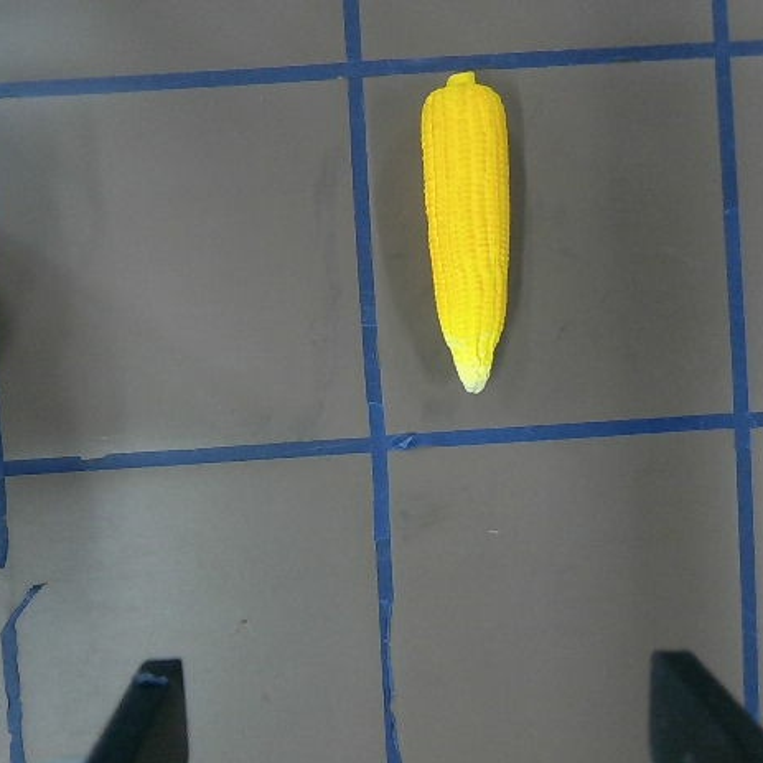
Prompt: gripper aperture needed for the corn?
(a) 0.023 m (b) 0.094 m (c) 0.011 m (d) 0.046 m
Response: (d) 0.046 m

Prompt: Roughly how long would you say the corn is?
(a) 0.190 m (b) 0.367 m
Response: (a) 0.190 m

